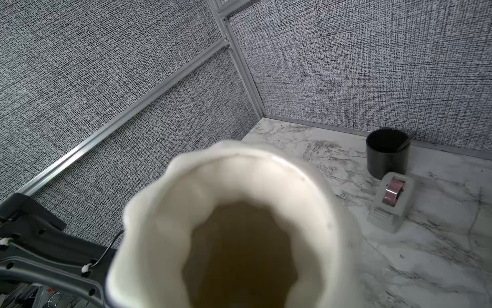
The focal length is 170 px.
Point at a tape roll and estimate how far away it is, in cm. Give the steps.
Position in the image: (395, 186)
Endpoints: (387, 204), (399, 179)
Span in pixels = sqrt((399 - 387)^2 + (204 - 179)^2) = 28 px
Real span ≈ 5.8 cm
Distance = focal length * real span / span in pixels = 170 * 5.8 / 28 = 35.2 cm
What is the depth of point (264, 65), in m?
0.739
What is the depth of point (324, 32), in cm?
48.9
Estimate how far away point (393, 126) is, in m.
0.500
